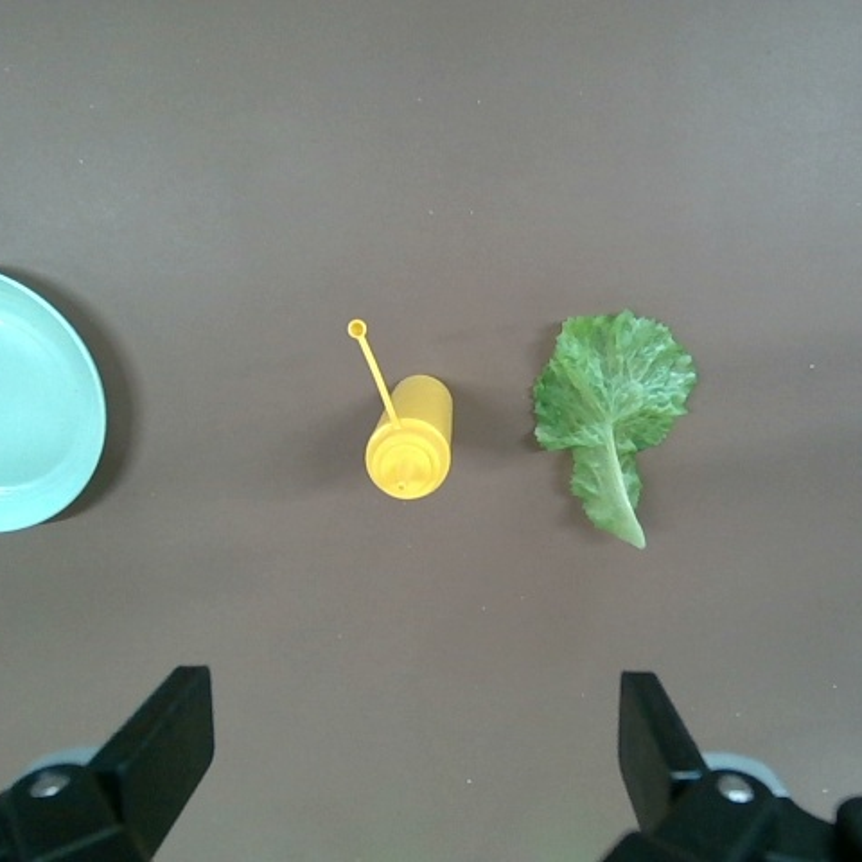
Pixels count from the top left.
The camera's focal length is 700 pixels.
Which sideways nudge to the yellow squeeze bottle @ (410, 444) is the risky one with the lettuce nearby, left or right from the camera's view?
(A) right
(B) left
A
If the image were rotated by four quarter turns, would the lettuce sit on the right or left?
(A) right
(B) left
A
